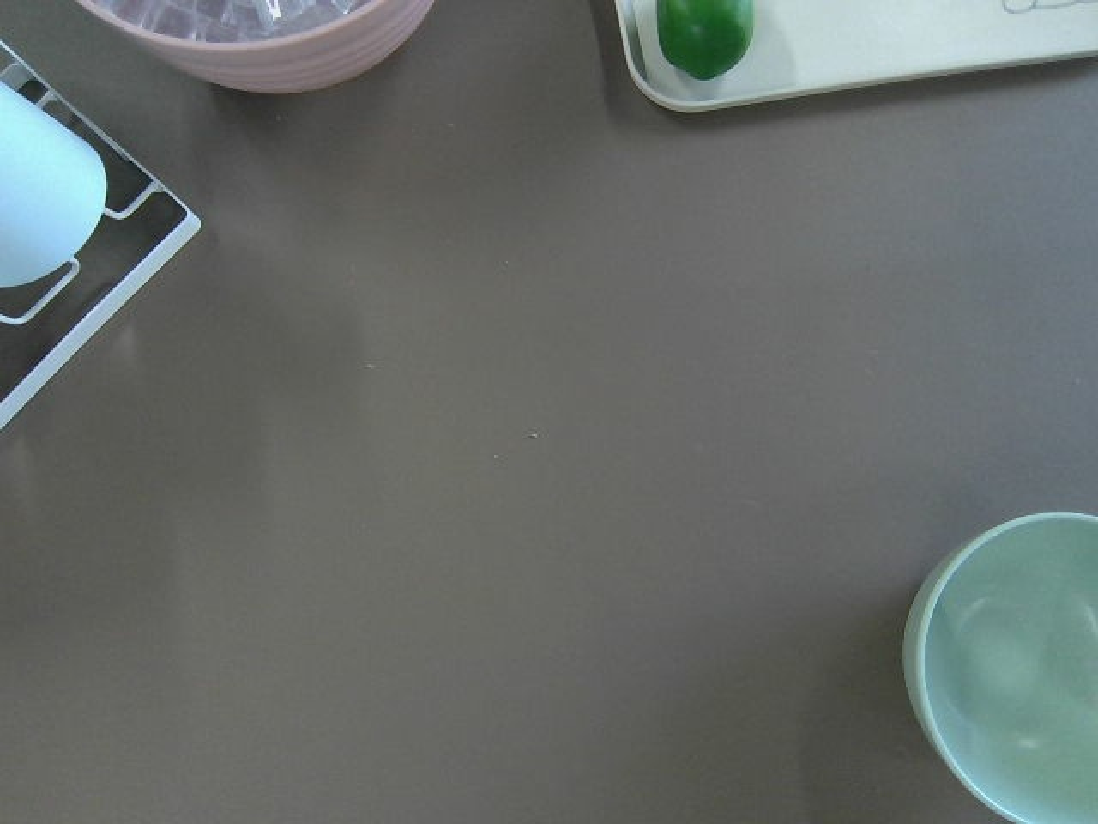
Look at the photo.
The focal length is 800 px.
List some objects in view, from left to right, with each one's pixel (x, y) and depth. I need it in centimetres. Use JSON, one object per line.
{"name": "white dish rack", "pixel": [43, 323], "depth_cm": 40.5}
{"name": "light blue cup", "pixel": [52, 181], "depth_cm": 31.5}
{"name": "pink bowl", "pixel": [343, 48], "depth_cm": 36.8}
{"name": "green bell pepper", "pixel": [702, 38], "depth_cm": 40.1}
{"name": "white tray", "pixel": [798, 47], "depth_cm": 43.8}
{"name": "light blue cup", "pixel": [1001, 639], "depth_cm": 39.2}

